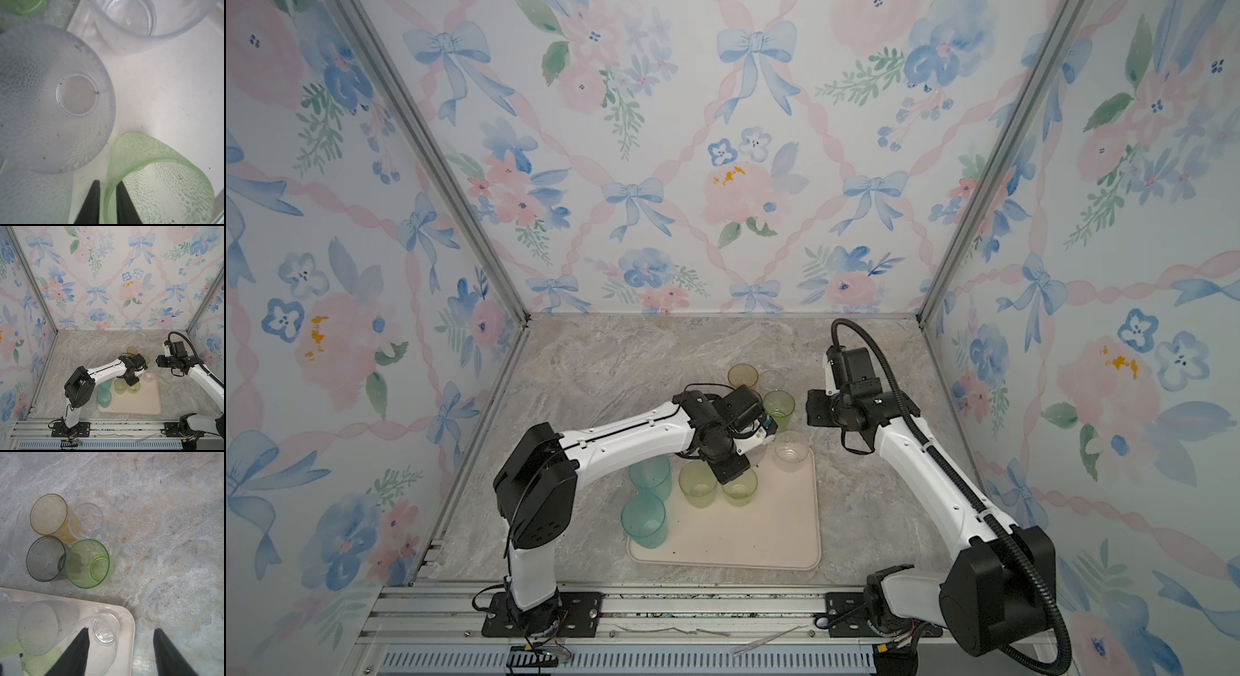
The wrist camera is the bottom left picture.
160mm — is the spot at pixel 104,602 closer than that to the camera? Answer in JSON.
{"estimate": false}
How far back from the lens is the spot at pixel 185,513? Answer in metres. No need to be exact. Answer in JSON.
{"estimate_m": 0.25}
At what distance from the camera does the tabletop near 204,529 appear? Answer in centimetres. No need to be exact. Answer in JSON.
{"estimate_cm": 24}
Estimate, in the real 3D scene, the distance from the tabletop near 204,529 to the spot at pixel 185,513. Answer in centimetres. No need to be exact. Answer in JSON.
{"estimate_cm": 5}
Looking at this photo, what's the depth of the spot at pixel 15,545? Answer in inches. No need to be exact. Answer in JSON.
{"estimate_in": 13}
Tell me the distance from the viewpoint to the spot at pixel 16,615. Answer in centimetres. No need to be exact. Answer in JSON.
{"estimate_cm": 23}
